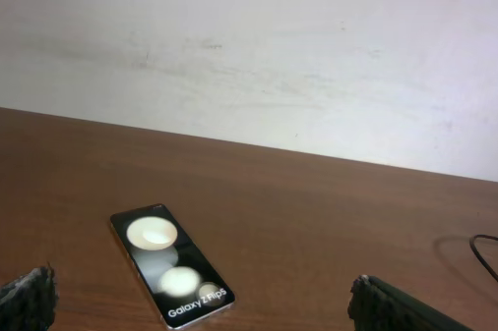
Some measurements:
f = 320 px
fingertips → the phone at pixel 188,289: 22.1 centimeters
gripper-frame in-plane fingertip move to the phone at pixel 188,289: left 2.0 centimeters, then down 15.6 centimeters
